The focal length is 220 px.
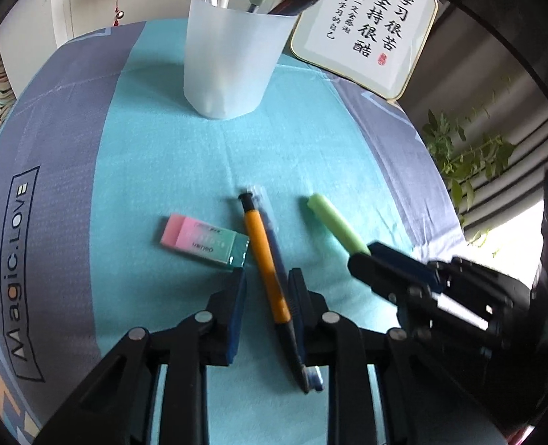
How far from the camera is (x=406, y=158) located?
235mm

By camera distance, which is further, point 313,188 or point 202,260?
point 313,188

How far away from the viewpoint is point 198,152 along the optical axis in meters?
0.148

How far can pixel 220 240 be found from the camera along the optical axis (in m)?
0.122

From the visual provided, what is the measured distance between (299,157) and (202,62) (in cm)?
10.7

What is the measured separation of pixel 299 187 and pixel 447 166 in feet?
1.642

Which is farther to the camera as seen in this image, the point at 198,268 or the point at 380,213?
the point at 380,213

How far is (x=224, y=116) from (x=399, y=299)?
177mm

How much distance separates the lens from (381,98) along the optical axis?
279 mm

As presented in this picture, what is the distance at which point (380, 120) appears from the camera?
24.7 cm

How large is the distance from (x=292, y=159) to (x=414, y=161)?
0.612 feet

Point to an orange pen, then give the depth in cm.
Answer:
[264,250], 12.8 cm

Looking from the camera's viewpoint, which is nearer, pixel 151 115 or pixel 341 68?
pixel 151 115

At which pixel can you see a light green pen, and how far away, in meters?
(336,223), 0.143 meters

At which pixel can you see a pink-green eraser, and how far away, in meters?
(203, 244), 0.118 meters

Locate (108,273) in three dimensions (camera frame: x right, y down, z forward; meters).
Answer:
(-0.095, 0.030, 0.101)

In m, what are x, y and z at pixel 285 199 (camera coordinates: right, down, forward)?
(0.008, -0.016, 0.156)

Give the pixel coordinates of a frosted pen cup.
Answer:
(229, 58)

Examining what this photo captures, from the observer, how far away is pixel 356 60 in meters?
0.240

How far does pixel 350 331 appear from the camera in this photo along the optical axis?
0.071 m

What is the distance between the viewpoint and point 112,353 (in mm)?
52
